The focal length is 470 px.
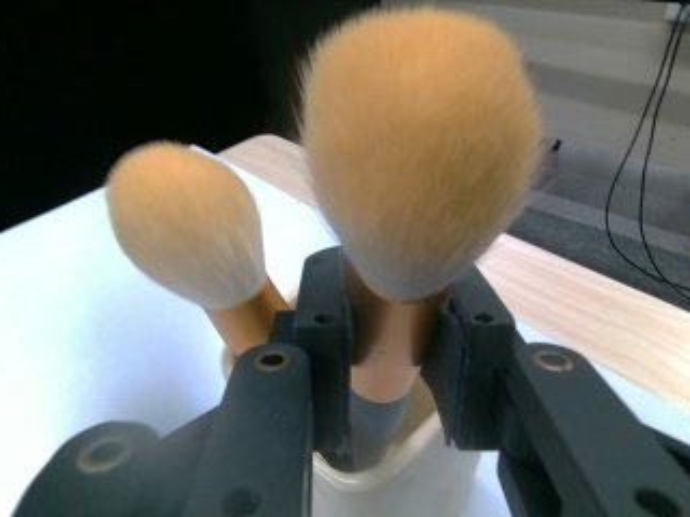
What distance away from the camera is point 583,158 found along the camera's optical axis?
4.973ft

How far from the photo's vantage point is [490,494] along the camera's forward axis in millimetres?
228

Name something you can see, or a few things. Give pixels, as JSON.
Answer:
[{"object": "orange-bristled makeup brush", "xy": [419, 162]}]

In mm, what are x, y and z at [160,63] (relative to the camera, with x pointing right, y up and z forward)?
(-312, 331, 788)

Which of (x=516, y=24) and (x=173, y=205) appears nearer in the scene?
(x=173, y=205)

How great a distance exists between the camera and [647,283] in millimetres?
1251

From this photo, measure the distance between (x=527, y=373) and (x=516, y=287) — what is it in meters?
0.311

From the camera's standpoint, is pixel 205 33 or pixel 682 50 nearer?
pixel 205 33

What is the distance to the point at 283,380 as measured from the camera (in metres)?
0.065

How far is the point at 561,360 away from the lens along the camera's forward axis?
70 millimetres

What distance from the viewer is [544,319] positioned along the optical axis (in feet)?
1.092

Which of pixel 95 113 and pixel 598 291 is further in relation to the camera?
pixel 95 113

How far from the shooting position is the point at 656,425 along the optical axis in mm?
247

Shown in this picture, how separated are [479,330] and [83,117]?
818mm

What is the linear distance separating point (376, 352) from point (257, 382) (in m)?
0.033

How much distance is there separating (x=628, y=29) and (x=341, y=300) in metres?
1.309

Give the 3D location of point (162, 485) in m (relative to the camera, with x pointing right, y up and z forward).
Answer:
(-0.021, -0.026, 0.054)

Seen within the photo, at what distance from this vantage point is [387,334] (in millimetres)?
88
